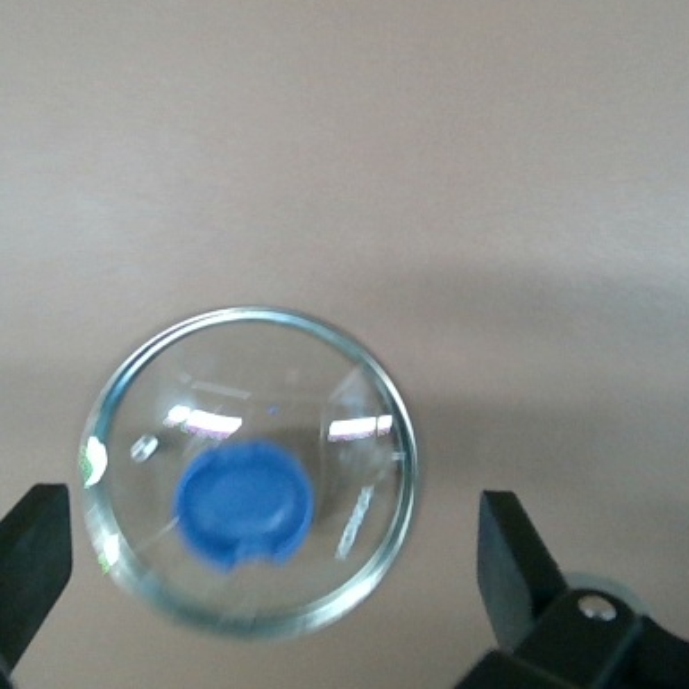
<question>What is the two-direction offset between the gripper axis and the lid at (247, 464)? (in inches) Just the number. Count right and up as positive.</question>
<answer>(-0.8, -1.5)</answer>
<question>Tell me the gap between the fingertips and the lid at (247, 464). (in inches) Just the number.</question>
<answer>5.8</answer>
